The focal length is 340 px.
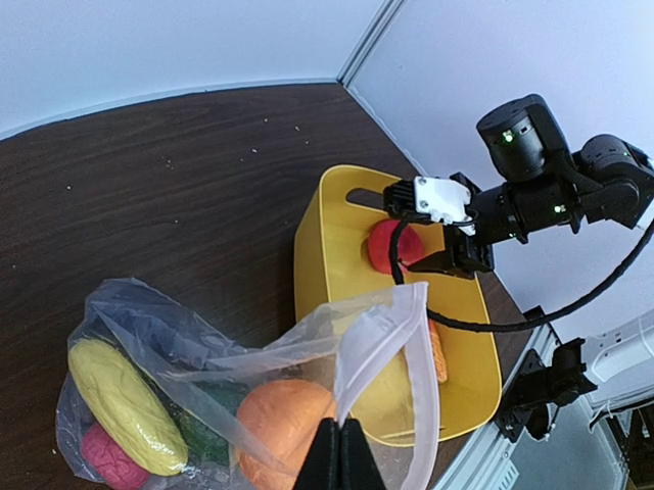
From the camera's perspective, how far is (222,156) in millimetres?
474

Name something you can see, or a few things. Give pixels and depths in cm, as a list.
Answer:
- yellow corn [119,400]: 18.9 cm
- orange fruit [284,420]: 17.9 cm

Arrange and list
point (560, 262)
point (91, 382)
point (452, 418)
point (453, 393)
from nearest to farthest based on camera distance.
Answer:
point (91, 382)
point (452, 418)
point (453, 393)
point (560, 262)

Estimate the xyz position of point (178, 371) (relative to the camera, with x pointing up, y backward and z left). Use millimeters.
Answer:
(-105, -279, 143)

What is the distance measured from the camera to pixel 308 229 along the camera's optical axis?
364mm

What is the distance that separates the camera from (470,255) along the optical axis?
33.0 centimetres

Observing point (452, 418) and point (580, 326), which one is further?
point (580, 326)

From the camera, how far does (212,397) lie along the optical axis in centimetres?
26.4

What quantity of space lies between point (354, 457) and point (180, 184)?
0.431 meters

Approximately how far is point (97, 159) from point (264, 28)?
0.362 meters

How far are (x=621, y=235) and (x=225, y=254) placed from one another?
26.42 inches

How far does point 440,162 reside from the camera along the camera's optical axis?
703 mm

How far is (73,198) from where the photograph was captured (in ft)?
1.098

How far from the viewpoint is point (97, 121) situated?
398mm

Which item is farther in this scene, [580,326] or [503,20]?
[580,326]

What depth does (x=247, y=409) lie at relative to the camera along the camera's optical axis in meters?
0.191

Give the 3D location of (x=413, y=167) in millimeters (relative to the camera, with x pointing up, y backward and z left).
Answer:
(183, -690, -162)

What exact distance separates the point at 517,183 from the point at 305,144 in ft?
1.234
